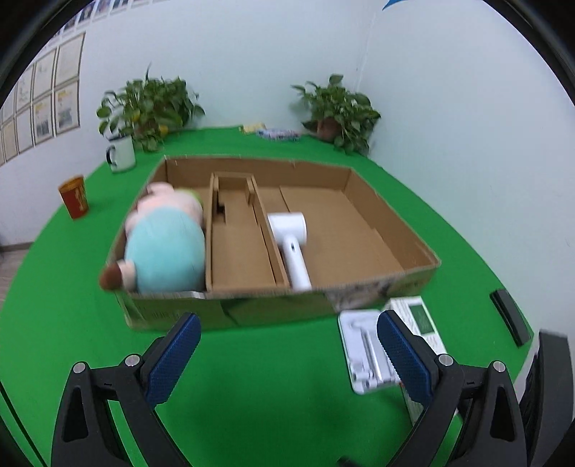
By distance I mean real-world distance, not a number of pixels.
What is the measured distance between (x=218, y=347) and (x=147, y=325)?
9.4 cm

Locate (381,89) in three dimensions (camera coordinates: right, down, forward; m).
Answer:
(0.472, -0.810, 0.848)

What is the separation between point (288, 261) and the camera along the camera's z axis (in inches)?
12.08

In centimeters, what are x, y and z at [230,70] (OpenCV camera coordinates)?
(-30.6, -94.1, 86.8)

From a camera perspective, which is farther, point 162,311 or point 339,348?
point 339,348

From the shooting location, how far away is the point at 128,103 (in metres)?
0.67

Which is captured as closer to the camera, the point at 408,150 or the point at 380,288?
the point at 380,288

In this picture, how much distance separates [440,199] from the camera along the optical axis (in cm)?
67.2

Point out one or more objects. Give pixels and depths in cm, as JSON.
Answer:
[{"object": "plush toy", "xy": [165, 240], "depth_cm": 22.6}, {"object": "white hair dryer", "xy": [291, 239], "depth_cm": 33.0}, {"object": "green table", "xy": [272, 376], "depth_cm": 22.3}, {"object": "cardboard box", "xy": [229, 310], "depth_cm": 22.8}]

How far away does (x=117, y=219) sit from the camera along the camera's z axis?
1.260 ft

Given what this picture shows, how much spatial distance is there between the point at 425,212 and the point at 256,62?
109.6cm

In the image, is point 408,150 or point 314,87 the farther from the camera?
point 314,87

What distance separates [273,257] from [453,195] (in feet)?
2.33

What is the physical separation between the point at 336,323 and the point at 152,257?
247mm

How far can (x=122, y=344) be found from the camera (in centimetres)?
20.5

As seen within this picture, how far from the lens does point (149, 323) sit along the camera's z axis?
0.22 m

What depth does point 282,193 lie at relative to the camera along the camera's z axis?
1.729ft

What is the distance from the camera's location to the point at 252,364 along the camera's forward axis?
23.1 cm
